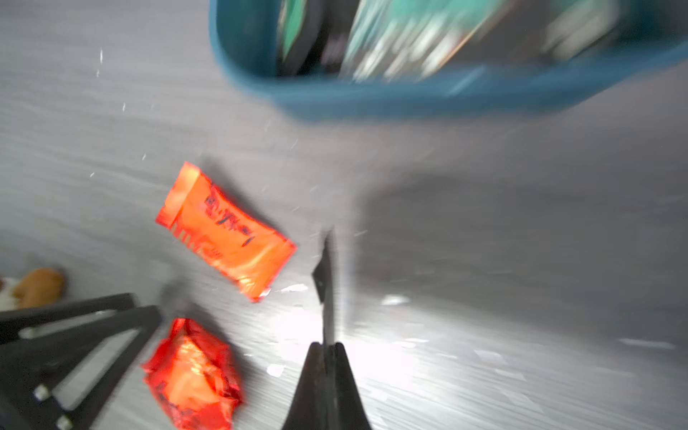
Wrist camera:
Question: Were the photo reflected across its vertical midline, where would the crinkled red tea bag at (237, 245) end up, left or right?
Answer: right

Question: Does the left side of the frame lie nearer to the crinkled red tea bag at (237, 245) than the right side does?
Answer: yes

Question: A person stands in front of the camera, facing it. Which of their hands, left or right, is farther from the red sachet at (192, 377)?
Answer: left

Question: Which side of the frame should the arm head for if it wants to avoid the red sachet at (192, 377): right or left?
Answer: right

